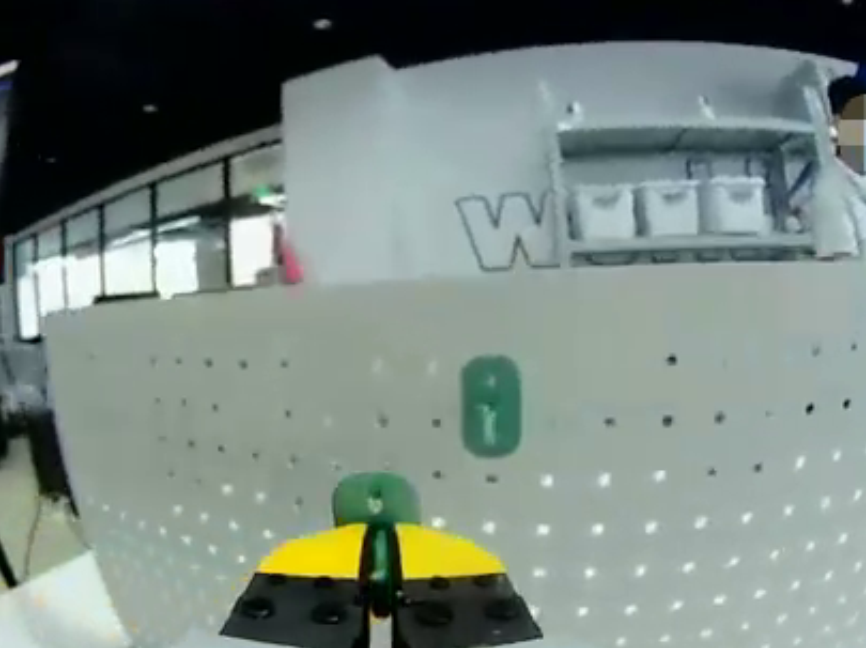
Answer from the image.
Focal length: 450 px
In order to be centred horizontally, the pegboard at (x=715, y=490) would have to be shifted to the left.
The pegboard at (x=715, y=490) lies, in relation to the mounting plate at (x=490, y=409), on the right side of it in the image.
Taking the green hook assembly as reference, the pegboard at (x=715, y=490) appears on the right side in the photo.
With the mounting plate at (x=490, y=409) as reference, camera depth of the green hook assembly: closer.
